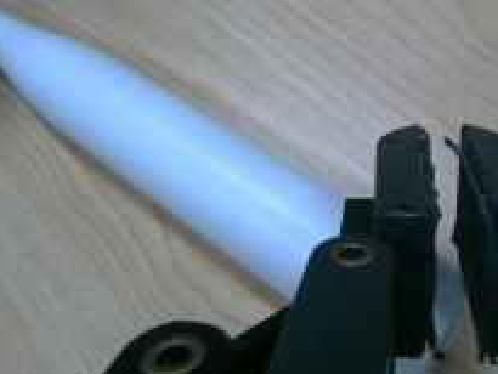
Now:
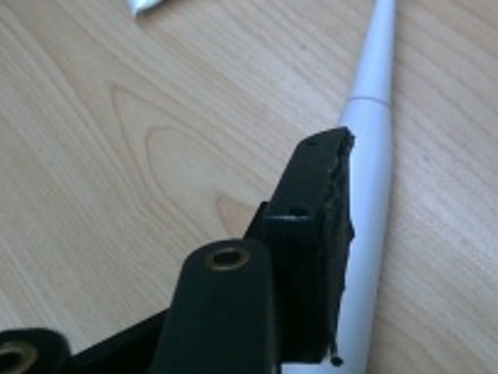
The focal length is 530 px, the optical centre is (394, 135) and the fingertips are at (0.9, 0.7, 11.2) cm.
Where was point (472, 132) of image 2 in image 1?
[344, 9]
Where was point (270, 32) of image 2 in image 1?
out of view
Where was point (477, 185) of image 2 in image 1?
[343, 58]
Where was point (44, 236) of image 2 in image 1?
out of view
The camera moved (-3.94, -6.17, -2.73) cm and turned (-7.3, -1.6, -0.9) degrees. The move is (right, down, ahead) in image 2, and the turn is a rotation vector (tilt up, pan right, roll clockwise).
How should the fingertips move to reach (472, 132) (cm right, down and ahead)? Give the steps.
Same point in image 1: (344, 9)
Lens distortion: small
With the camera's turn undone = (344, 9) rotated by (7.3, 1.6, 0.9) degrees = (360, -65)
Shift in y = -65 − 132 = -197 px
Pixels from centre = -65 − 135 = -200 px
Depth = (focal length × move down − pixels from centre × move ahead) / shift = (530 × (-6.17) − (-200) × (-2.73)) / (-197) = (-3270.1 − 546) / (-197) = -3816.1 / (-197) = 19.4 cm
Right of the camera = (x − centre x) × depth / focal length = (472 − 394) × 19.4 / 530 = 2.9 cm
Down from the camera = (y − centre y) × depth / focal length = (132 − 135) × 19.4 / 530 = -0.1 cm
From the fingertips = (right, down, depth) − fingertips = (2.9, -0.1, 19.4) − (0.9, 0.7, 11.2) = (2.0, -0.8, 8.2) cm
Between the fingers? no
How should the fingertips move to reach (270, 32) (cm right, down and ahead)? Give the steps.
Same point in image 1: out of view, so can't triangulate
Depth by eye ≈ 21.9 cm
Right of the camera = (x − centre x) × depth / focal length = (270 − 394) × 21.9 / 530 = -5.1 cm
Down from the camera = (y − centre y) × depth / focal length = (32 − 135) × 21.9 / 530 = -4.3 cm
From the fingertips = (right, down, depth) − fingertips = (-5.1, -4.3, 21.9) − (0.9, 0.7, 11.2) = (-6.0, -5.0, 10.7) cm
Between the fingers? no
